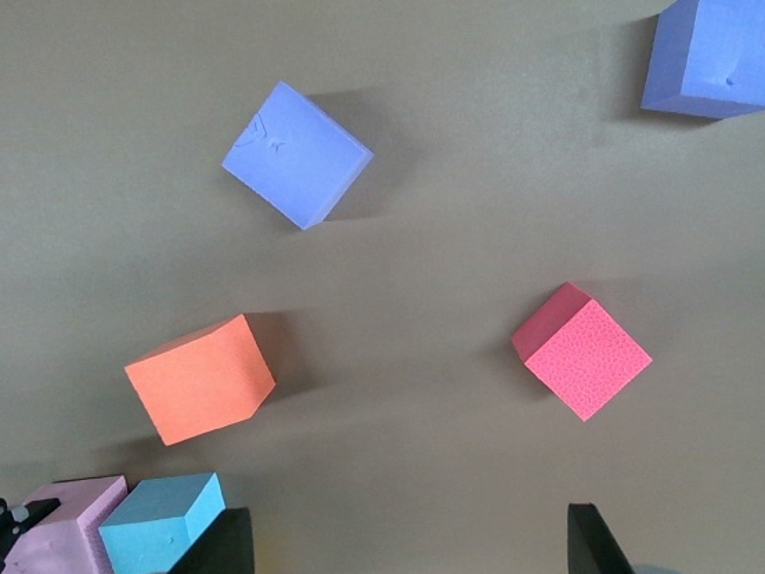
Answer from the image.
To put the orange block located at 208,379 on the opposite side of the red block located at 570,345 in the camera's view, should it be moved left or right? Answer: right
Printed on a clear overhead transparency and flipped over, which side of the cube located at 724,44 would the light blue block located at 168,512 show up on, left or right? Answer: right
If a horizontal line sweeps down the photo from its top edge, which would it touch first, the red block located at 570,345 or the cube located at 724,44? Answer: the cube
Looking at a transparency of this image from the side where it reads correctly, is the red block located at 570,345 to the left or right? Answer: right
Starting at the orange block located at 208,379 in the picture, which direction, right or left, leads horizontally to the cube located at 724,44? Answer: right
